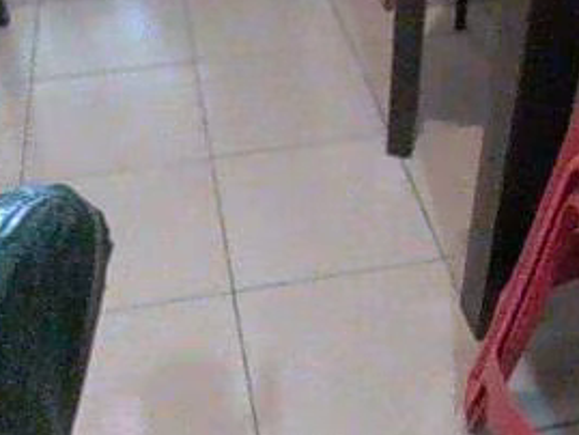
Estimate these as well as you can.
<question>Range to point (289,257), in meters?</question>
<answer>1.129 metres</answer>
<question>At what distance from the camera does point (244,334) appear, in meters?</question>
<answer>1.041 metres</answer>
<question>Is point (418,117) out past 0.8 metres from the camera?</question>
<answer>Yep</answer>
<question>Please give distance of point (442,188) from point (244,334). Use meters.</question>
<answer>0.360 metres</answer>
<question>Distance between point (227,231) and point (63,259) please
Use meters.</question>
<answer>1.081 metres</answer>
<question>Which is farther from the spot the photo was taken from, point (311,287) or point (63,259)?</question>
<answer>Point (311,287)</answer>
